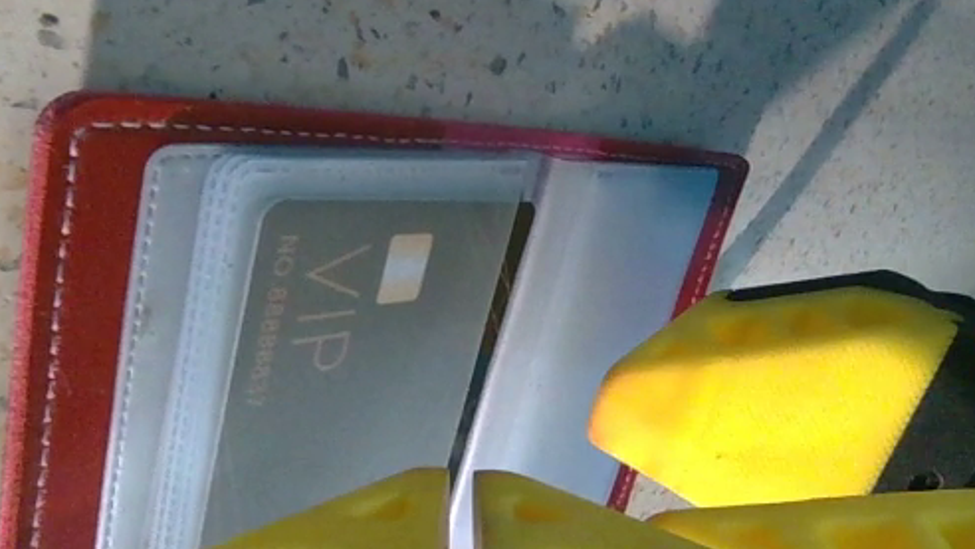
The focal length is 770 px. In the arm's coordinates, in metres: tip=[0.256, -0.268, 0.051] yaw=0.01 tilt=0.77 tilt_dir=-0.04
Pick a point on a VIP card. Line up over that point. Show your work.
VIP card: pixel (349, 347)
Where the gripper would land: (322, 395)
Gap right in the image ≈ 0.005 m
Gap up in the image ≈ 0.006 m
Image right, in the arm's axes = (cos(yaw), sin(yaw)) = (cos(0.01), sin(0.01)) = (1.000, 0.010)
Image up, in the arm's axes = (-sin(yaw), cos(yaw)) = (-0.010, 1.000)
Move = gap right × image right + gap up × image up = 0.005 × (1.000, 0.010) + 0.006 × (-0.010, 1.000) = (0.005, 0.006) m
Goal = tip + move = (0.256, -0.268) + (0.005, 0.006) = (0.261, -0.262) m
Length of the move = √(0.005² + 0.006²) = 0.008 m
Lined up before the move (within 0.02 m)? 0.008 < 0.02, so yes
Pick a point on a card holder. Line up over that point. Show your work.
Card holder: pixel (54, 347)
Where the gripper would land: (322, 395)
Gap right in the image ≈ -0.031 m
Gap up in the image ≈ 0.022 m
Image right, in the arm's axes = (cos(yaw), sin(yaw)) = (cos(0.01), sin(0.01)) = (1.000, 0.010)
Image up, in the arm's axes = (-sin(yaw), cos(yaw)) = (-0.010, 1.000)
Move = gap right × image right + gap up × image up = -0.031 × (1.000, 0.010) + 0.022 × (-0.010, 1.000) = (-0.031, 0.022) m
Goal = tip + move = (0.256, -0.268) + (-0.031, 0.022) = (0.225, -0.246) m
Length of the move = √((-0.031)² + 0.022²) = 0.038 m
Lined up before the move (within 0.02 m)? 0.038 ≥ 0.02, so no
